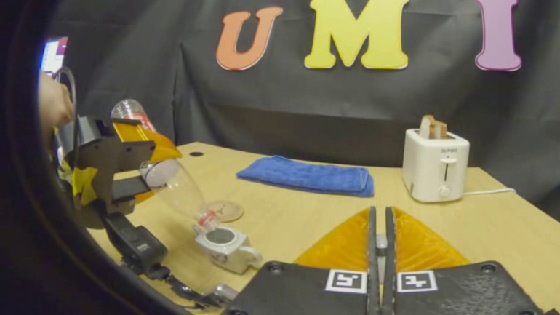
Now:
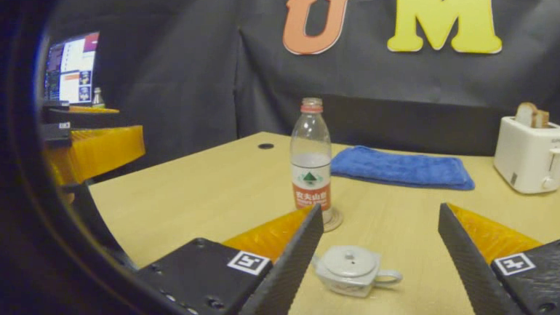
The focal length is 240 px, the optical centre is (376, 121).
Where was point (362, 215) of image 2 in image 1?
[260, 213]
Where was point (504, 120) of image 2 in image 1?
[407, 132]
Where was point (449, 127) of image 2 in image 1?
[358, 139]
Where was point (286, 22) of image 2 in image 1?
[221, 38]
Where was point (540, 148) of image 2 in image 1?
[432, 158]
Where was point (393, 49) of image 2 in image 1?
[309, 65]
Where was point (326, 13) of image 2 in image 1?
[255, 30]
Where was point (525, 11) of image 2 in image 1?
[435, 26]
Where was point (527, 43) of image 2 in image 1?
[434, 57]
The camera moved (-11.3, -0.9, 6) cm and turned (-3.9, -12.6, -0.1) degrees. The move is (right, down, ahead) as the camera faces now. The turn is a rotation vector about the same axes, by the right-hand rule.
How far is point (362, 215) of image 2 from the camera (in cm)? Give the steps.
Same point in image 1: (260, 213)
Lens distortion: too large to triangulate
Depth by eye ≈ 39.8 cm
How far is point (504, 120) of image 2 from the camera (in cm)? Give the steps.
Same point in image 1: (407, 132)
Lens distortion: too large to triangulate
Depth by eye ≈ 59.1 cm
